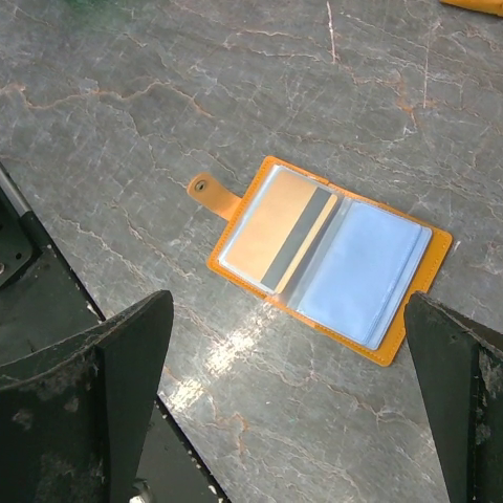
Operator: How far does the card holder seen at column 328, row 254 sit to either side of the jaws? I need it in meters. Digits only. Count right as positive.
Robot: 0.030
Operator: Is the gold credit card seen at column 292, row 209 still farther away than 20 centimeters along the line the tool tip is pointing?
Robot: No.
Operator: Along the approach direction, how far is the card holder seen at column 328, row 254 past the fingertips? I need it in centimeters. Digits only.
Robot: 10.9
